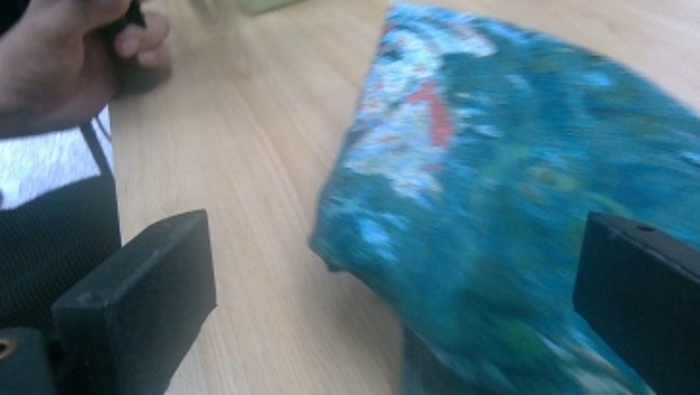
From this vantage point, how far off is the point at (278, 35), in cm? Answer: roughly 34.7 cm
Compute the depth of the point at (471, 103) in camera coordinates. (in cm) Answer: roughly 16.1 cm
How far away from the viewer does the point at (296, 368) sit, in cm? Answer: roughly 14.9 cm
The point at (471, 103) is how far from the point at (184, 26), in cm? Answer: roughly 33.0 cm
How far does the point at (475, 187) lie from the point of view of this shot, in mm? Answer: roughly 138 mm
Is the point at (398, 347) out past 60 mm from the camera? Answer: yes
